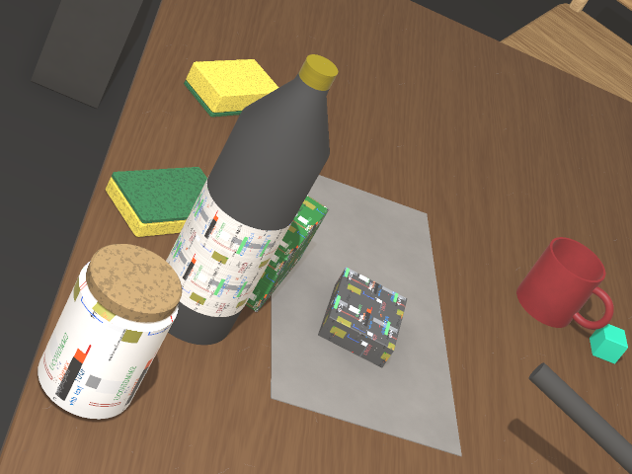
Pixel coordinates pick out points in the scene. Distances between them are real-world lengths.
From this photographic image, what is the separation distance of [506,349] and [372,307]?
19.4 cm

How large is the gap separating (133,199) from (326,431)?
12.32 inches

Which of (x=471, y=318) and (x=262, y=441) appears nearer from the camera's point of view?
(x=262, y=441)

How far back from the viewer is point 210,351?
1.289m

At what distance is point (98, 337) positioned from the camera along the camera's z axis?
109.3 centimetres

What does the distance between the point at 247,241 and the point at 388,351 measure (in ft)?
0.785

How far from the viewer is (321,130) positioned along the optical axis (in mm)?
1164

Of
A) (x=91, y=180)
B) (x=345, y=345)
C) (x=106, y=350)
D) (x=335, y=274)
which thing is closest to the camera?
(x=106, y=350)

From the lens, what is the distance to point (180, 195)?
4.623 feet

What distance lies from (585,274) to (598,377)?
0.433 feet

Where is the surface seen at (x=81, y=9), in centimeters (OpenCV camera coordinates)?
(-43.5, -42.2, 246.2)

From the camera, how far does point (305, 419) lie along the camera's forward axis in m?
1.276

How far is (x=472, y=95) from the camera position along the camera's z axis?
1942 mm

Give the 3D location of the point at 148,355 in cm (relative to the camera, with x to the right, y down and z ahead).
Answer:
(-14.1, 10.1, 112.3)

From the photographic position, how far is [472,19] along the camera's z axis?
3693 millimetres

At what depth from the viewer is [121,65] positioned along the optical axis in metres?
2.747

